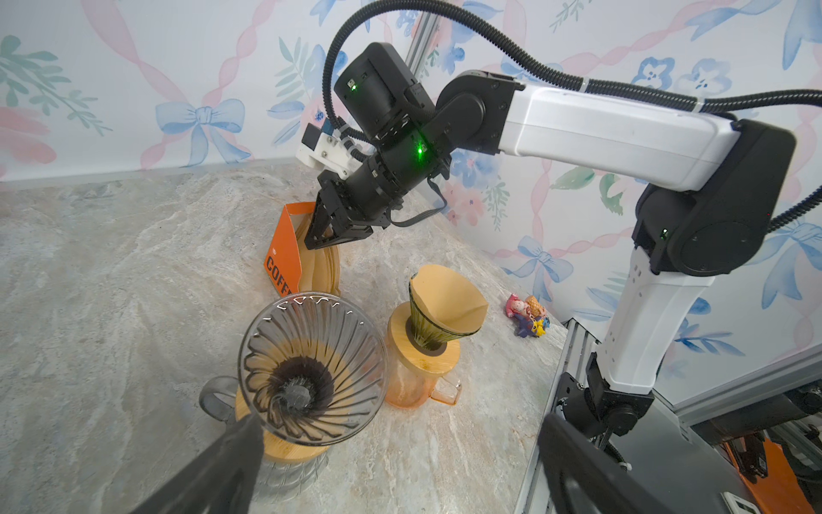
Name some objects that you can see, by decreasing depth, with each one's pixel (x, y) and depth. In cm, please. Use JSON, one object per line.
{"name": "small colorful toy figurine", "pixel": [531, 318], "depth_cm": 62.1}
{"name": "paper coffee filter", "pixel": [445, 297], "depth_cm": 36.8}

